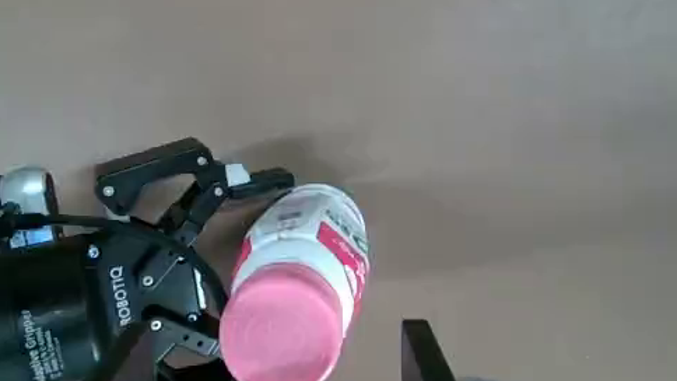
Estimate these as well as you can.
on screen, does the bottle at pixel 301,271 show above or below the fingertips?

Above.

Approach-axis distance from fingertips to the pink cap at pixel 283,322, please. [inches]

0.5 in.

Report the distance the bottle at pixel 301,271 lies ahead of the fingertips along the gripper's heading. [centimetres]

2.6 cm.

